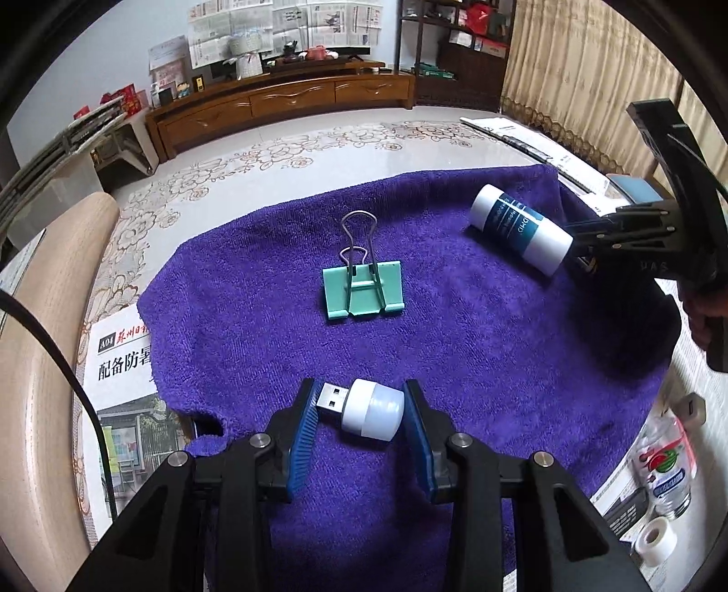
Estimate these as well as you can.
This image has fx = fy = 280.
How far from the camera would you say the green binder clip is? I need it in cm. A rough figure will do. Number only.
15

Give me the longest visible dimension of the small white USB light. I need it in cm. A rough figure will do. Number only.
3

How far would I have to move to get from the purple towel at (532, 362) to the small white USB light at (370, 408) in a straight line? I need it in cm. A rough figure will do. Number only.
10

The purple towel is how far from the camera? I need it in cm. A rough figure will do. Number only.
13

